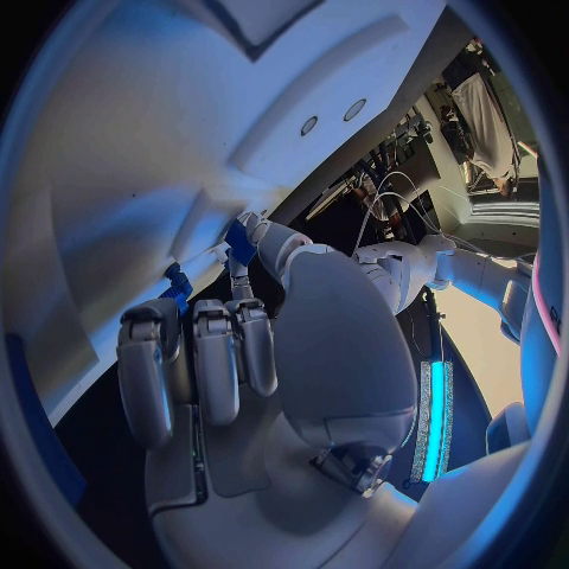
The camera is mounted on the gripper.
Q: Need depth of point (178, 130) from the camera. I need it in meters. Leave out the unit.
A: 0.036
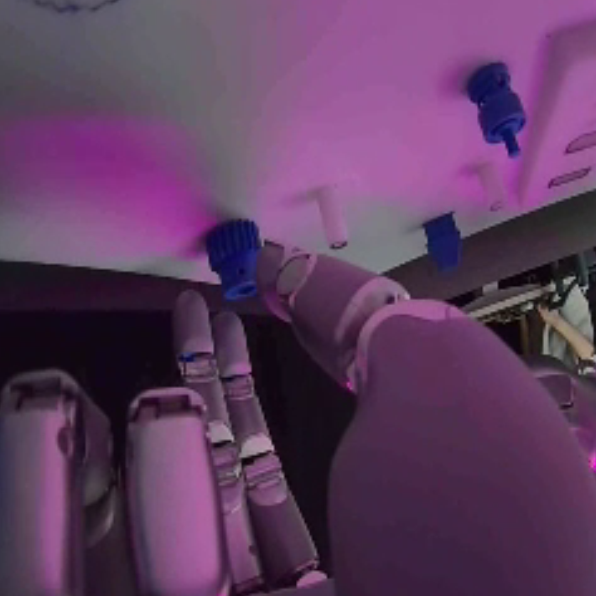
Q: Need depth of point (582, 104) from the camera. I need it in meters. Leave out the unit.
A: 0.089
